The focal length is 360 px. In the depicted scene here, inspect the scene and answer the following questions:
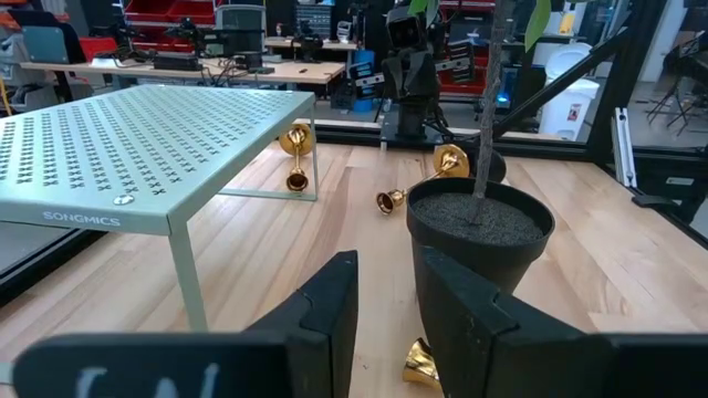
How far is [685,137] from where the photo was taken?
370.4 centimetres

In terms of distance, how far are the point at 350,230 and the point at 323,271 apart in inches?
14.15

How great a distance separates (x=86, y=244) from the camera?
1.294 feet

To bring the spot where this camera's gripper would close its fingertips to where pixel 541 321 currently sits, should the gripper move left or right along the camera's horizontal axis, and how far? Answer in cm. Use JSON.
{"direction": "right", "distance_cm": 2.2}

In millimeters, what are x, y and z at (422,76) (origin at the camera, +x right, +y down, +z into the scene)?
(94, -181, 517)

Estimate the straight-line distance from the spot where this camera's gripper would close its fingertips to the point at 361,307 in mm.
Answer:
233

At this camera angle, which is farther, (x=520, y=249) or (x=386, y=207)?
(x=386, y=207)

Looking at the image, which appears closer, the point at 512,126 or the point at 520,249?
the point at 520,249

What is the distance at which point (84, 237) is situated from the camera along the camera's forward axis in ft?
1.295

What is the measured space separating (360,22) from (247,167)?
4.050m

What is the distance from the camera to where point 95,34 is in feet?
7.602

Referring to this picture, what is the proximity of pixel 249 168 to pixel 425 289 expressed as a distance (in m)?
0.561

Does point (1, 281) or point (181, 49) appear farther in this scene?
point (181, 49)

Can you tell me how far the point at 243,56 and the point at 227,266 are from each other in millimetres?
1982

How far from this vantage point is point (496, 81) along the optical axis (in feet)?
0.845

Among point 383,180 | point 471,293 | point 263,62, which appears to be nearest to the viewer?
point 471,293

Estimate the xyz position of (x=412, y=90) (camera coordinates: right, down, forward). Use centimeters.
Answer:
(7.9, -16.1, 51.6)

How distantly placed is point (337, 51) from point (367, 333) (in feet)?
13.030

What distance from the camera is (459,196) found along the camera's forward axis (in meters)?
0.352

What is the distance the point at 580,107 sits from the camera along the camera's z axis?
340.9cm

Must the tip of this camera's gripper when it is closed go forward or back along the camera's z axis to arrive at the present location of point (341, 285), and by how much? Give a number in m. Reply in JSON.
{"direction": "back", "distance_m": 0.032}

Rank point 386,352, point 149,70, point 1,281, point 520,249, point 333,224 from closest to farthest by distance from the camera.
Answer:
point 520,249 < point 386,352 < point 1,281 < point 333,224 < point 149,70

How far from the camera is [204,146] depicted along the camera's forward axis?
0.844 ft

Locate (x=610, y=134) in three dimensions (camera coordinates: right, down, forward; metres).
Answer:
(0.468, -0.125, 0.655)

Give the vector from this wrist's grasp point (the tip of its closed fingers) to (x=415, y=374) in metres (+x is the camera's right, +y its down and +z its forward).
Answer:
(0.032, 0.105, 0.148)

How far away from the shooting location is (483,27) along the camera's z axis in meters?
3.916

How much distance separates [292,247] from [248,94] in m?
0.189
